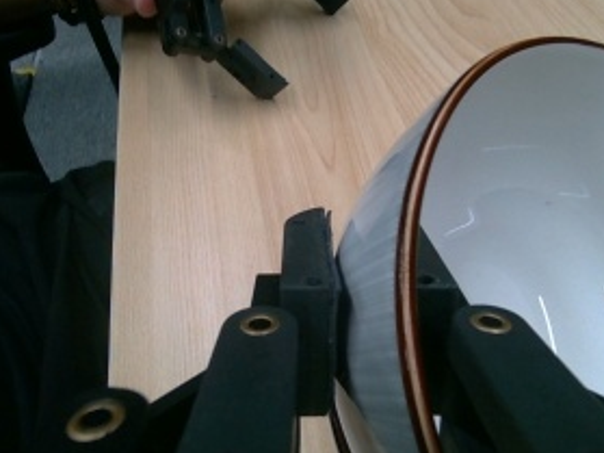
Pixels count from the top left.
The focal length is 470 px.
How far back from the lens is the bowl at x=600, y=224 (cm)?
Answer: 16.3
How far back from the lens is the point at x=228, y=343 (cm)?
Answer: 6.7
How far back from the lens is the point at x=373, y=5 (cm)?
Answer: 33.5
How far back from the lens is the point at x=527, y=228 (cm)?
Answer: 16.8
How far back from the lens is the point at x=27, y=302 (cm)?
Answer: 29.4
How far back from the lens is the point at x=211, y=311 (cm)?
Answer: 22.7
